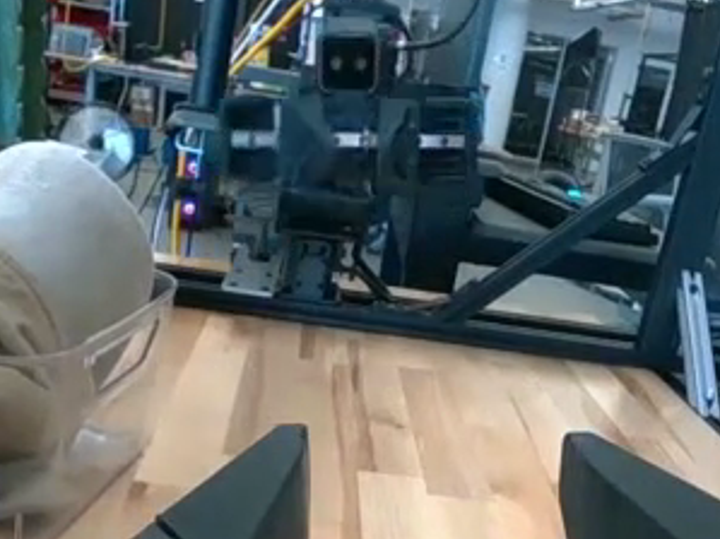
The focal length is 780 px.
pixel (627, 477) distance from lens	0.087 m
pixel (521, 535) vs pixel (227, 256) nearer	pixel (521, 535)
farther object (pixel (384, 338) | pixel (152, 482))	pixel (384, 338)
direct distance pixel (627, 477)–pixel (521, 535)	0.331 m
more distant of pixel (42, 530) / pixel (557, 537)	pixel (557, 537)
distance from pixel (227, 256) to pixel (42, 530)	0.378 m
